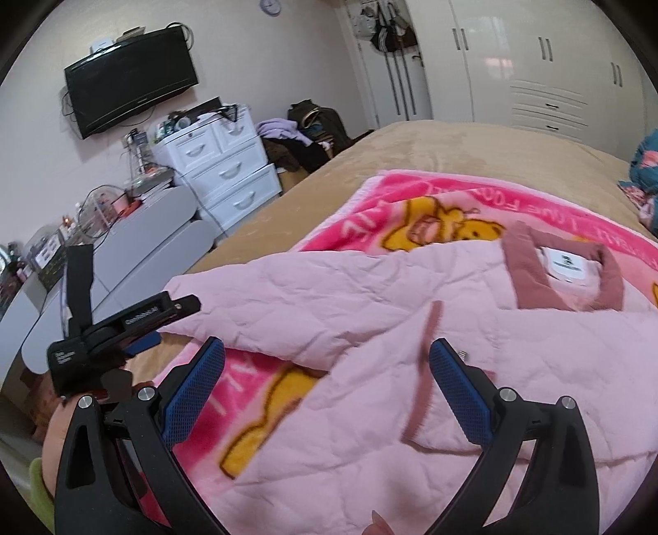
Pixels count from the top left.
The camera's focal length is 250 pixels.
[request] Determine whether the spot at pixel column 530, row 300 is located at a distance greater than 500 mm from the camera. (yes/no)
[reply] no
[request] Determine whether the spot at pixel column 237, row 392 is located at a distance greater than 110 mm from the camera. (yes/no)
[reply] yes
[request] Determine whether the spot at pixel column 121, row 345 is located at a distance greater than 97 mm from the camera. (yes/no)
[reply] yes
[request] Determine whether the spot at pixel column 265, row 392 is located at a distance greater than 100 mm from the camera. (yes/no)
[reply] yes
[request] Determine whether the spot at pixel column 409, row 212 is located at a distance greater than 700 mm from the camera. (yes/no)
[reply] no
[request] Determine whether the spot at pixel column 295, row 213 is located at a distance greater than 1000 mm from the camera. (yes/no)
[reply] no
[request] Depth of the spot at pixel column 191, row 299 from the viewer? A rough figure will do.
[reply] 212 mm
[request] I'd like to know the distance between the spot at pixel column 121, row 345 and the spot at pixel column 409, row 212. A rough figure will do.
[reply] 463 mm
